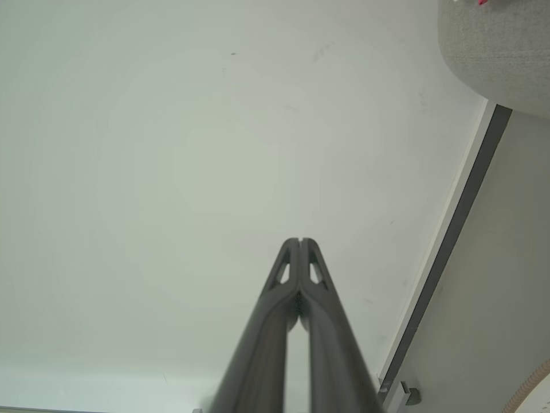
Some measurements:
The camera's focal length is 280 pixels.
Input: Tell me which of pixel (93, 65) and pixel (465, 67) sits nearer to the lens.
Output: Pixel (465, 67)
Input: Verify: pixel (405, 303) has smaller depth from the camera than pixel (313, 214).
Output: No
Input: Roughly how far is pixel (313, 214) from pixel (93, 65) in the actual scene? Report lengths in cm.
Output: 52.7 cm
Input: Depth reading at pixel (212, 172)? Report lengths in cm.
Output: 64.9 cm
Input: closer one? pixel (377, 246) / pixel (521, 281)
Output: Pixel (521, 281)
Input: What's the length of the vector from pixel (465, 67) to pixel (212, 172)? Report lengths in cm.
Output: 50.3 cm
